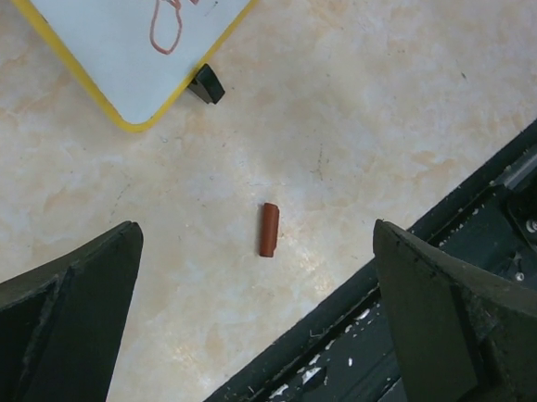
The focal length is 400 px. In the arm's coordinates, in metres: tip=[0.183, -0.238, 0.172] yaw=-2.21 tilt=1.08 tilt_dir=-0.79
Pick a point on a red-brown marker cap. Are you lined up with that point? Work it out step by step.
Red-brown marker cap: pixel (270, 226)
Where the gripper would land if it went straight down: (194, 244)
Gap right in the image ≈ 0.058 m
Gap up in the image ≈ 0.014 m
Image right, in the arm's axes = (cos(yaw), sin(yaw)) = (cos(-2.21), sin(-2.21)) = (-0.597, -0.803)
Image up, in the arm's axes = (-sin(yaw), cos(yaw)) = (0.803, -0.597)
Move = gap right × image right + gap up × image up = 0.058 × (-0.597, -0.803) + 0.014 × (0.803, -0.597) = (-0.023, -0.055) m
Goal = tip + move = (0.183, -0.238) + (-0.023, -0.055) = (0.160, -0.293) m
Distance to move = √((-0.023)² + (-0.055)²) = 0.060 m
Lined up (within 0.02 m)? 0.060 ≥ 0.02, so no
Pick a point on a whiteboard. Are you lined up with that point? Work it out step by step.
Whiteboard: pixel (138, 13)
Where the gripper would land if it went straight down: (194, 244)
Gap right in the image ≈ -0.049 m
Gap up in the image ≈ 0.127 m
Image right, in the arm's axes = (cos(yaw), sin(yaw)) = (cos(-2.21), sin(-2.21)) = (-0.597, -0.803)
Image up, in the arm's axes = (-sin(yaw), cos(yaw)) = (0.803, -0.597)
Move = gap right × image right + gap up × image up = -0.049 × (-0.597, -0.803) + 0.127 × (0.803, -0.597) = (0.131, -0.036) m
Goal = tip + move = (0.183, -0.238) + (0.131, -0.036) = (0.314, -0.274) m
Distance to move = √(0.131² + (-0.036)²) = 0.136 m
Lined up (within 0.02 m)? 0.136 ≥ 0.02, so no
